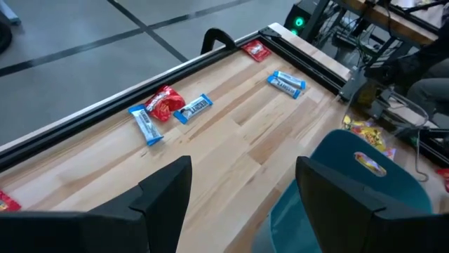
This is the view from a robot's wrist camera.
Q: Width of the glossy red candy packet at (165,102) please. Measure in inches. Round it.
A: 2 in
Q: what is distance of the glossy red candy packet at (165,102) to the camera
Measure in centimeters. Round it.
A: 47 cm
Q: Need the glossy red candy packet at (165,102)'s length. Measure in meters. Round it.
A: 0.07 m
